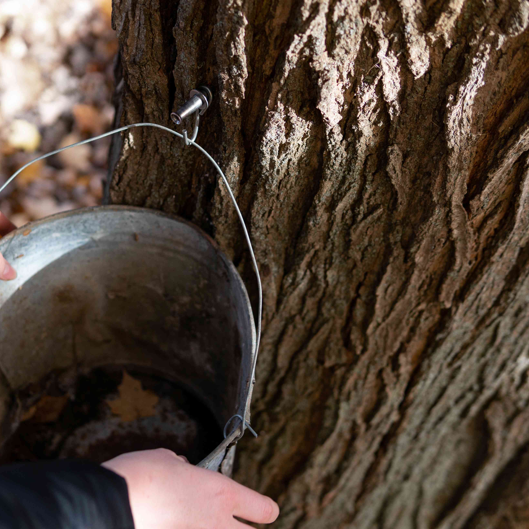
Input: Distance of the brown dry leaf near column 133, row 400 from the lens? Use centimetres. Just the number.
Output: 60.4
